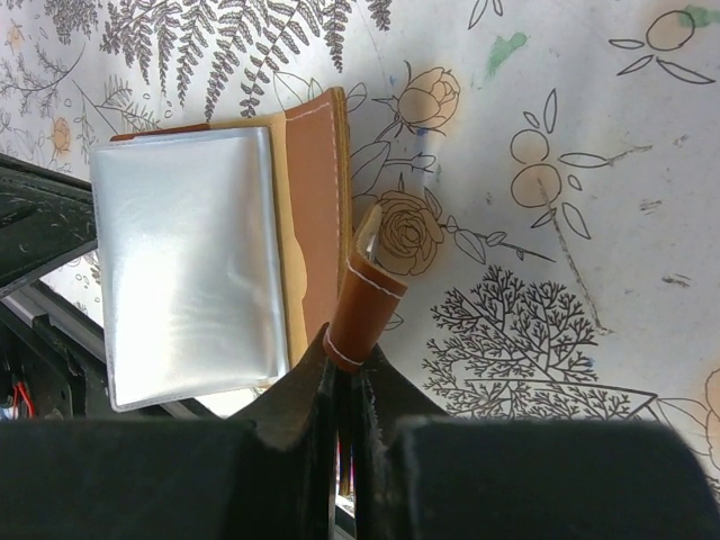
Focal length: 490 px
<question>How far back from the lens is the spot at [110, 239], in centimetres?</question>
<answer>18 cm</answer>
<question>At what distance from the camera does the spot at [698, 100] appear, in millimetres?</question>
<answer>105 mm</answer>
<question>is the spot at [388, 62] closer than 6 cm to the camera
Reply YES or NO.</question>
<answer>NO</answer>
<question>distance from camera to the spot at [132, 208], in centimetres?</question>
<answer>17 cm</answer>
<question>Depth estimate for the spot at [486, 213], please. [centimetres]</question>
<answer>14 cm</answer>
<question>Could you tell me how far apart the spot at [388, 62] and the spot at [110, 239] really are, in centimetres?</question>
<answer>12 cm</answer>
